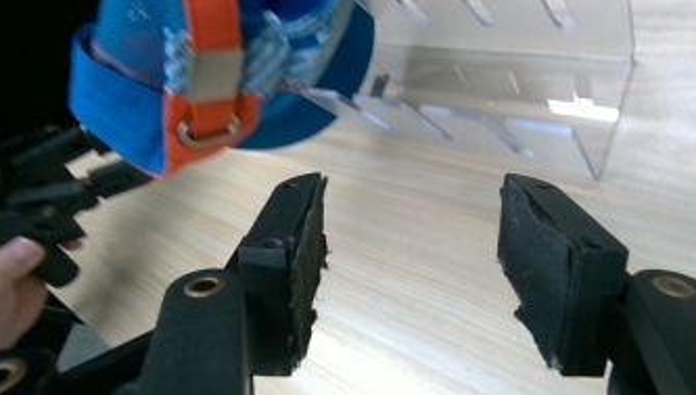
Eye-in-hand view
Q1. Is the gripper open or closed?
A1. It is open.

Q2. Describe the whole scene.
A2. Two black gripper jaws with worn inner pads reach over a pale wood-grain surface. Beyond them are a clear plastic rack with angled slots and a blue, hat-like item with an orange strap and a metal ring. At the left, part of a hand is visible beside another black mechanical part.

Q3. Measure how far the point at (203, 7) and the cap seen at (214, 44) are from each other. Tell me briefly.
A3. 1.1 cm

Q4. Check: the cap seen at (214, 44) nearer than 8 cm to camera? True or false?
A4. False.

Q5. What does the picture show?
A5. A black gripper is over a light wood-grain surface, near a clear slotted plastic rack and a blue item with an orange strap.

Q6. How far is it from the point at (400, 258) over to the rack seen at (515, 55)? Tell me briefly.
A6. Around 13.0 cm.

